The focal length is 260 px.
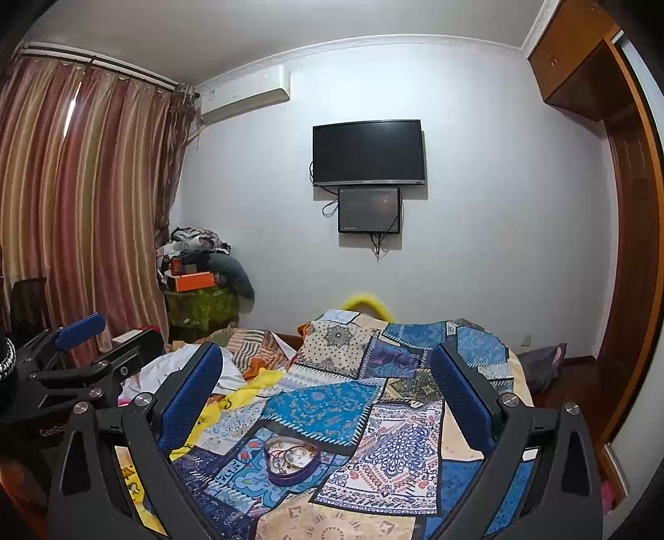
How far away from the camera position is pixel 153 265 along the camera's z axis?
169.3 centimetres

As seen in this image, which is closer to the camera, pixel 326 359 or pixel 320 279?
pixel 326 359

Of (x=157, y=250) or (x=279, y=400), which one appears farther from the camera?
(x=157, y=250)

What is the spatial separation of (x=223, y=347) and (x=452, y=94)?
2.16 m

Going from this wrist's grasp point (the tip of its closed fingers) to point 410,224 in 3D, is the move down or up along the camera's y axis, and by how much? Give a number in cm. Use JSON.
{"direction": "up", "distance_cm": 36.1}

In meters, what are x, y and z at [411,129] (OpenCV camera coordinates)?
(0.563, -0.927, 1.377)

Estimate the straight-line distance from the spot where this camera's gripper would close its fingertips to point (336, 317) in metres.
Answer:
0.88

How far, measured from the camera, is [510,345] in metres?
1.44

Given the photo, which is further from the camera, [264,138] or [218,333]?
[264,138]

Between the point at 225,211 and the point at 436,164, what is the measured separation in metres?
1.65

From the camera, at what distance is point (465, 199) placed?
1.41 metres

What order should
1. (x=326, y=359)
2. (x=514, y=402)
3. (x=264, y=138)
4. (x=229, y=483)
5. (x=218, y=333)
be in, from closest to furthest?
(x=514, y=402) < (x=229, y=483) < (x=326, y=359) < (x=218, y=333) < (x=264, y=138)

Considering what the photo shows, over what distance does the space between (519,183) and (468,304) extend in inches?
35.62

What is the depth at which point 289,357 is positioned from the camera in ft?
3.99

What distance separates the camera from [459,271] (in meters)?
1.50

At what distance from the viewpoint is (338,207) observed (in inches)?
63.80

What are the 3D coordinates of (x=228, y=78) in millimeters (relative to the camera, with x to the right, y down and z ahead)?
(-894, -1839, 1754)

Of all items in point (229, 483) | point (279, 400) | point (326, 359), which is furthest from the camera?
point (326, 359)

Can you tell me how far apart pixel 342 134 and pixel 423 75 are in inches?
31.35

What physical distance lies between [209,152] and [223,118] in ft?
1.11

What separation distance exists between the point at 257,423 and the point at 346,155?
61.28 inches

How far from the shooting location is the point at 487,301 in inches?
57.67

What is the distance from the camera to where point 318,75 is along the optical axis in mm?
1548

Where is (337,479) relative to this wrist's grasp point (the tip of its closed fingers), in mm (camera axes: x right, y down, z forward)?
(20, 274, 168)

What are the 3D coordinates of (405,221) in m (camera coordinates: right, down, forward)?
(0.523, -0.341, 1.564)

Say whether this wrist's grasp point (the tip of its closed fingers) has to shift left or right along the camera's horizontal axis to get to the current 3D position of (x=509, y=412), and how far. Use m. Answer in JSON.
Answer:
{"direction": "right", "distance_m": 0.064}

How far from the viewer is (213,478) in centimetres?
30.8
